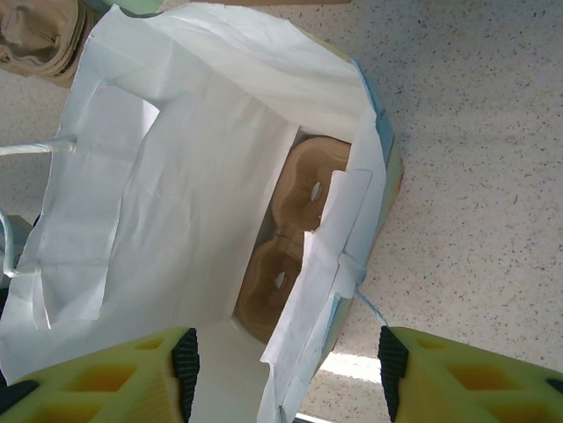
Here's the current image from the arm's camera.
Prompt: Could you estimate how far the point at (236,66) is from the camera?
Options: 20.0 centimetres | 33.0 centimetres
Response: 20.0 centimetres

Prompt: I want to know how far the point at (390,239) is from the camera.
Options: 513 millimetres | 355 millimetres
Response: 355 millimetres

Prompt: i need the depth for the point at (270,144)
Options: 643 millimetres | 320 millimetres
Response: 320 millimetres

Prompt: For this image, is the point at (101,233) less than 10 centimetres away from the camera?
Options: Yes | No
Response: No

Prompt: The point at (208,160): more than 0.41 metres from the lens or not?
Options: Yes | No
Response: No

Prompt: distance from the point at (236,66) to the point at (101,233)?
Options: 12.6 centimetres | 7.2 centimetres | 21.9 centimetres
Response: 12.6 centimetres

